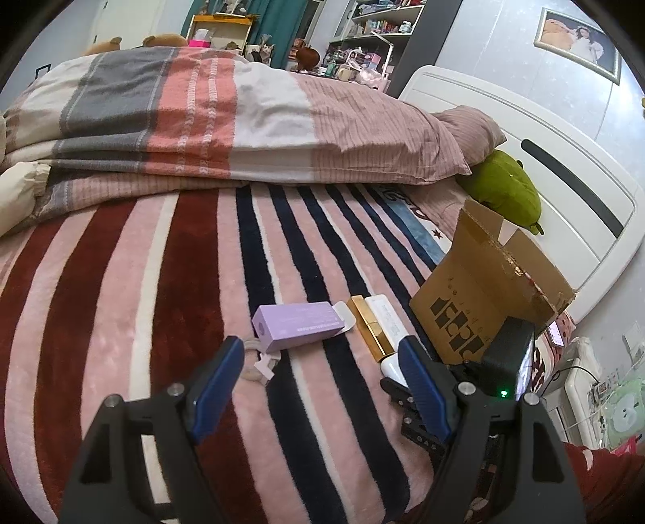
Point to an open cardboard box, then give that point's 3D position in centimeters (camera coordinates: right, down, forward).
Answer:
(484,306), at (17.9, 3.8, 22.7)

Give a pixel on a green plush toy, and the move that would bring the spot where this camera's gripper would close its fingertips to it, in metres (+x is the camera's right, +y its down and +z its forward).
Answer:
[508, 194], offset (0.594, -0.283, 0.457)

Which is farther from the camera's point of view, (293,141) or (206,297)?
(293,141)

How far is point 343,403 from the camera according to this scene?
218 millimetres

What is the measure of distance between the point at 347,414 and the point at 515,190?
0.80m

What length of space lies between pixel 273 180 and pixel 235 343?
0.40 m

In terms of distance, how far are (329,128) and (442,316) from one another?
0.41m

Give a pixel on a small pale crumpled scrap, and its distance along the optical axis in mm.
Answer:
[258, 365], 205 mm

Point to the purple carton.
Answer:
(298,325)

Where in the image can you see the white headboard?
(564,202)

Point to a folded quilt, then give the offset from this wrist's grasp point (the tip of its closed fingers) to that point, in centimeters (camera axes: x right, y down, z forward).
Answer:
[226, 121], offset (-17.5, -31.4, 24.1)

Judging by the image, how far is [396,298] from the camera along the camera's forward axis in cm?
35.4

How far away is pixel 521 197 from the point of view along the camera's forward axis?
0.57m

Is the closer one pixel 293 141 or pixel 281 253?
pixel 281 253

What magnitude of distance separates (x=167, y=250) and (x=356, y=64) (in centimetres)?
174.8

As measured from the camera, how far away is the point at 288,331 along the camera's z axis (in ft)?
0.71

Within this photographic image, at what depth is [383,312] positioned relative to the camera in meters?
0.31

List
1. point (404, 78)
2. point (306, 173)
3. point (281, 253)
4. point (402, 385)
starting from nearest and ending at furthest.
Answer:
1. point (402, 385)
2. point (281, 253)
3. point (306, 173)
4. point (404, 78)

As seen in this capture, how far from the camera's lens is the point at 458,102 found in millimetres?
874

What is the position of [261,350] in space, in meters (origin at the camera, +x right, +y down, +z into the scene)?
(-0.057, 0.075, 0.225)

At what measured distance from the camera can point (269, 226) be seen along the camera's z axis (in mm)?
390

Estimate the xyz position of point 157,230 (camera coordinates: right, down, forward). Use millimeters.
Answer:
(-235, -61, 295)

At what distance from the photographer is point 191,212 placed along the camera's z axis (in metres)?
0.35
